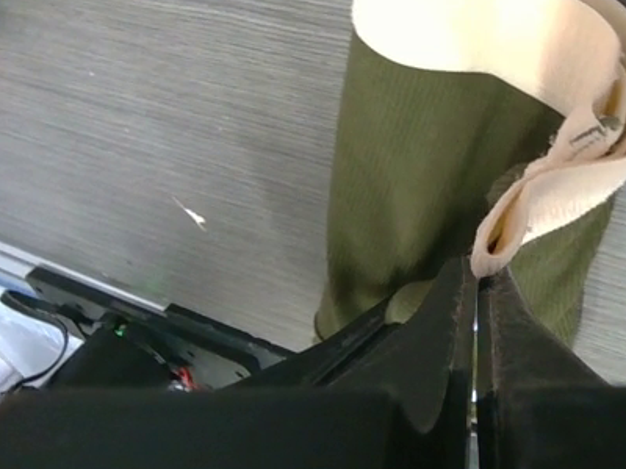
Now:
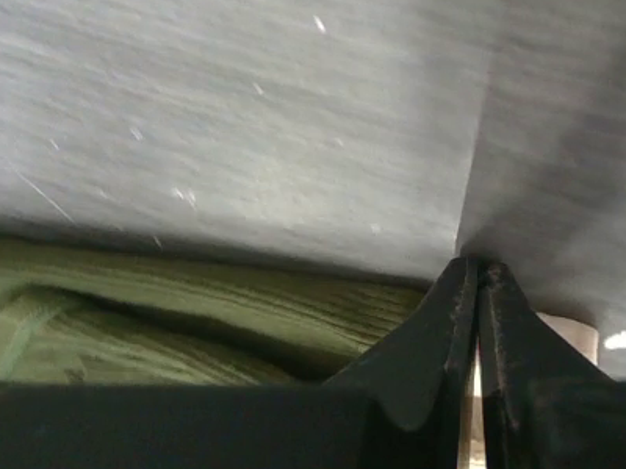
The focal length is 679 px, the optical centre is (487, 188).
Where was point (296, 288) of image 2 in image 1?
hidden
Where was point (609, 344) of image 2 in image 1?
out of view
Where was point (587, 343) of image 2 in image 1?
out of view
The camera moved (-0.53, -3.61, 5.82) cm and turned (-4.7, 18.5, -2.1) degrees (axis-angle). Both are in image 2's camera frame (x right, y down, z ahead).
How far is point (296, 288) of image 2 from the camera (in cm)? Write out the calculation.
Match in image 1: hidden, so can't triangulate
Depth by eye ≈ 16.0 cm
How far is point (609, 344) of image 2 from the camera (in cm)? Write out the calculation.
Match in image 1: out of view, so can't triangulate
Depth by eye ≈ 15.8 cm
